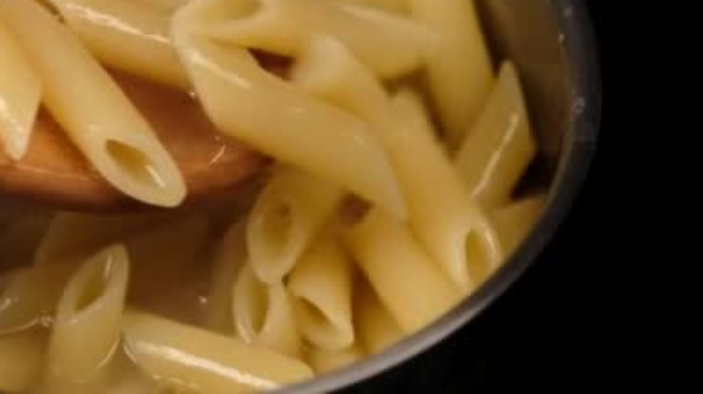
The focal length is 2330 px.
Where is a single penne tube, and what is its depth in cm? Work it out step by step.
Position in the image: (306, 22)
Edges: (188, 4), (433, 48)
Size in pixels = √((433 − 188)² + (48 − 4)²) = 249 px
Real size ≈ 4.8 cm
Distance = focal length × real size / size in pixels = 2330 × 4.8 / 249 = 44.9 cm
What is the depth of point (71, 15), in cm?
44.9
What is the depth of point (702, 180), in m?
0.485
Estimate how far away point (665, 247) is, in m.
0.474
